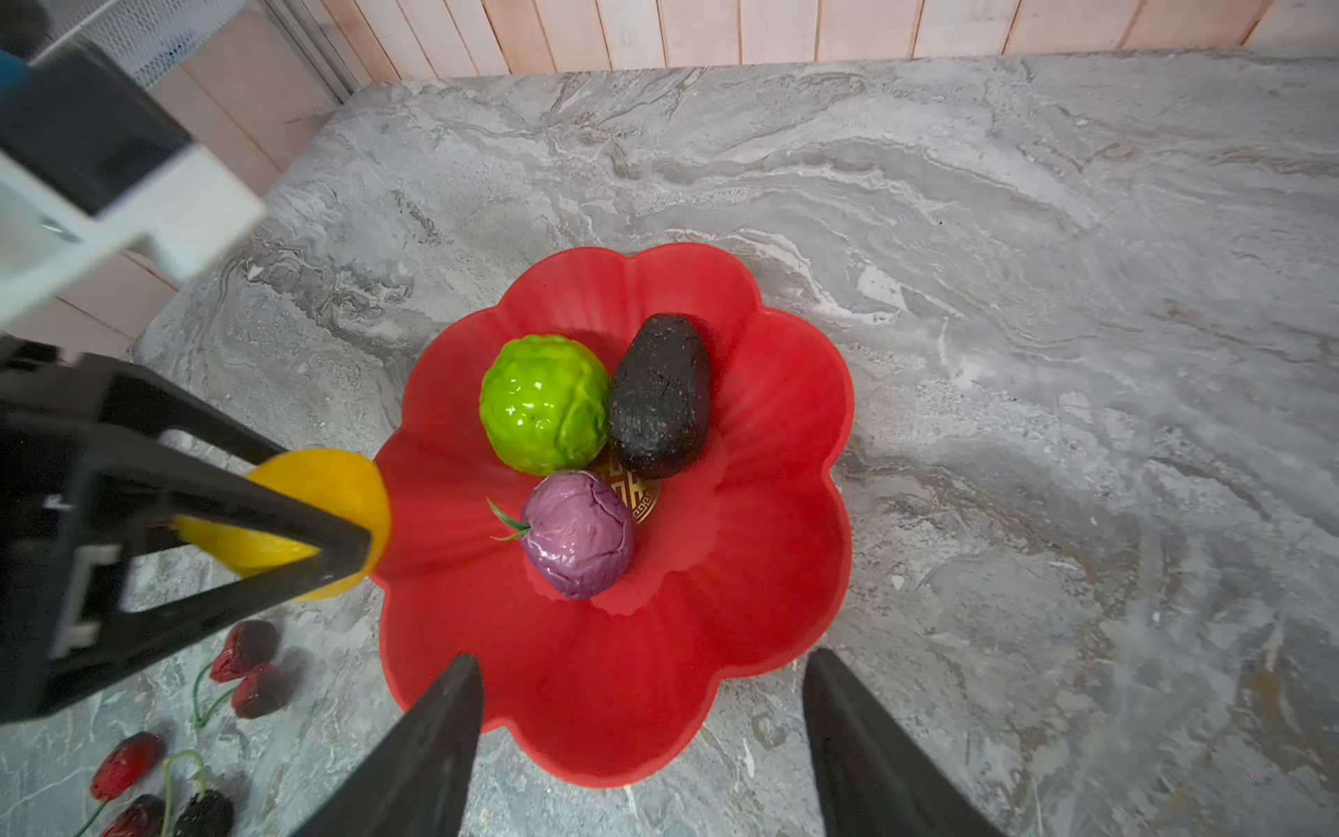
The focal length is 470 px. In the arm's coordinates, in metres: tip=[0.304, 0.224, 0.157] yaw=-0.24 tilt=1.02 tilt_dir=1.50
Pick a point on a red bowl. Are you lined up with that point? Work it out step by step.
Red bowl: at (607, 672)
Where the gripper would land if lowered straight down: (704, 687)
Gap right in the picture ≈ -0.048 m
Gap up in the picture ≈ 0.007 m
Picture right, in the arm's axes = (cos(yaw), sin(yaw)) = (cos(-0.24), sin(-0.24)) = (0.971, -0.238)
Picture up, in the arm's axes = (-sin(yaw), cos(yaw)) = (0.238, 0.971)
Move = gap right * picture right + gap up * picture up = -0.048 * (0.971, -0.238) + 0.007 * (0.238, 0.971) = (-0.045, 0.018) m
New position = tip + move = (0.304, 0.224) + (-0.045, 0.018) = (0.259, 0.242) m
Length of the move = sqrt((-0.045)^2 + 0.018^2) = 0.048 m
Lined up (within 0.02 m)? 0.048 >= 0.02, so no
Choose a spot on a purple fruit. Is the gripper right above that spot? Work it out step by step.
Purple fruit: at (574, 527)
Where the gripper would land if lowered straight down: (704, 687)
Gap right in the picture ≈ -0.053 m
Gap up in the picture ≈ 0.060 m
Picture right, in the arm's axes = (cos(yaw), sin(yaw)) = (cos(-0.24), sin(-0.24)) = (0.971, -0.238)
Picture up, in the arm's axes = (-sin(yaw), cos(yaw)) = (0.238, 0.971)
Move = gap right * picture right + gap up * picture up = -0.053 * (0.971, -0.238) + 0.060 * (0.238, 0.971) = (-0.037, 0.071) m
New position = tip + move = (0.304, 0.224) + (-0.037, 0.071) = (0.267, 0.295) m
Length of the move = sqrt((-0.037)^2 + 0.071^2) = 0.080 m
Lined up (within 0.02 m)? 0.080 >= 0.02, so no
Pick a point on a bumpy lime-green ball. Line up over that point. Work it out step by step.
Bumpy lime-green ball: at (546, 381)
Where the gripper would land if lowered straight down: (704, 687)
Gap right in the picture ≈ -0.064 m
Gap up in the picture ≈ 0.124 m
Picture right, in the arm's axes = (cos(yaw), sin(yaw)) = (cos(-0.24), sin(-0.24)) = (0.971, -0.238)
Picture up, in the arm's axes = (-sin(yaw), cos(yaw)) = (0.238, 0.971)
Move = gap right * picture right + gap up * picture up = -0.064 * (0.971, -0.238) + 0.124 * (0.238, 0.971) = (-0.033, 0.136) m
New position = tip + move = (0.304, 0.224) + (-0.033, 0.136) = (0.271, 0.360) m
Length of the move = sqrt((-0.033)^2 + 0.136^2) = 0.140 m
Lined up before moving (within 0.02 m)? 0.140 >= 0.02, so no
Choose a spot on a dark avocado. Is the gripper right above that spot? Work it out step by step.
Dark avocado: at (662, 376)
Where the gripper would land if lowered straight down: (704, 687)
Gap right in the picture ≈ -0.009 m
Gap up in the picture ≈ 0.125 m
Picture right, in the arm's axes = (cos(yaw), sin(yaw)) = (cos(-0.24), sin(-0.24)) = (0.971, -0.238)
Picture up, in the arm's axes = (-sin(yaw), cos(yaw)) = (0.238, 0.971)
Move = gap right * picture right + gap up * picture up = -0.009 * (0.971, -0.238) + 0.125 * (0.238, 0.971) = (0.021, 0.124) m
New position = tip + move = (0.304, 0.224) + (0.021, 0.124) = (0.325, 0.348) m
Length of the move = sqrt(0.021^2 + 0.124^2) = 0.126 m
Lined up (within 0.02 m)? 0.126 >= 0.02, so no
